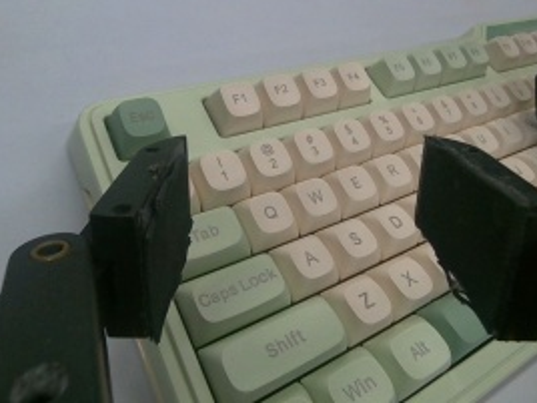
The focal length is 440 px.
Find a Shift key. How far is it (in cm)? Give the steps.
Pixel: (259, 357)
Endpoints: (211, 382), (340, 322)
Apparent size = sqrt((340 - 211)^2 + (382 - 322)^2) = 142 px
Physical size: about 4.0 cm
Depth = focal length * physical size / apparent size = 440 * 4.0 / 142 = 12.4 cm
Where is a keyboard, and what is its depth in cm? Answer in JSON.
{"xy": [317, 317], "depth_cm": 12.6}
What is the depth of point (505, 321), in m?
0.074
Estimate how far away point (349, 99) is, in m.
0.187
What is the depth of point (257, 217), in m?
0.140
